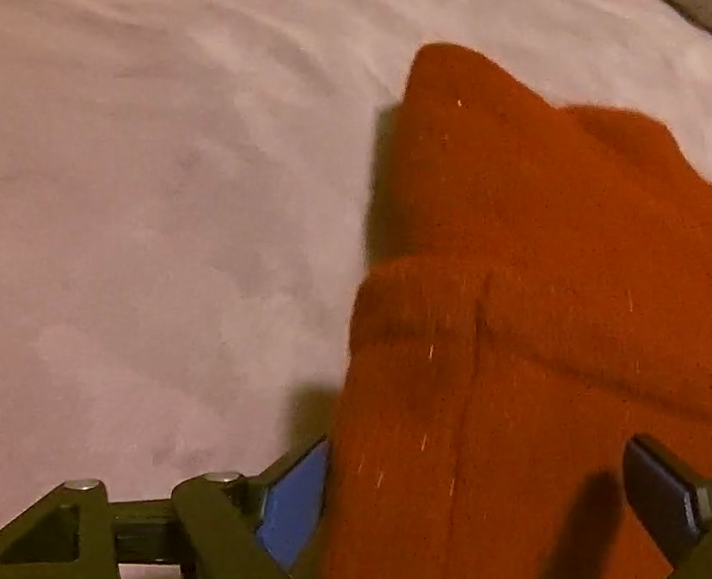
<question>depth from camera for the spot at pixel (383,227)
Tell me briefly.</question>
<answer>Around 25.2 cm.</answer>
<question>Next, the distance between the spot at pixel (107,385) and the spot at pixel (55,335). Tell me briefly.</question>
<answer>My estimate is 2.3 cm.</answer>
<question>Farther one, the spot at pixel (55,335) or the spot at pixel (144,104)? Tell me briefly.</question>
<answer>The spot at pixel (144,104) is farther.</answer>
